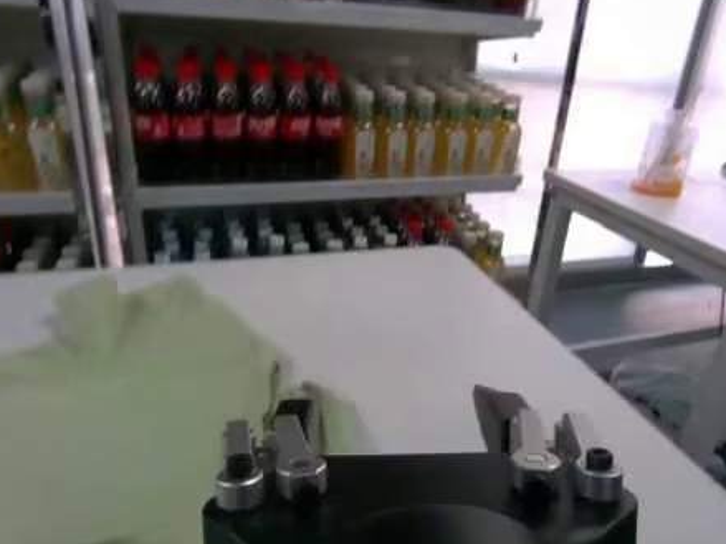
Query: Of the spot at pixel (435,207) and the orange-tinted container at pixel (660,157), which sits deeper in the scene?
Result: The spot at pixel (435,207)
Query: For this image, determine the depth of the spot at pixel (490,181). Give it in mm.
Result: Around 1312mm
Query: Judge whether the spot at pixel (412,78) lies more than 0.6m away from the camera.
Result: Yes
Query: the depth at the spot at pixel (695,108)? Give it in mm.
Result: Around 2160mm
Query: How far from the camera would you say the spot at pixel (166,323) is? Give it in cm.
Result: Around 53.5cm
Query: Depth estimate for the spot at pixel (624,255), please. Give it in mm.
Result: Around 2429mm
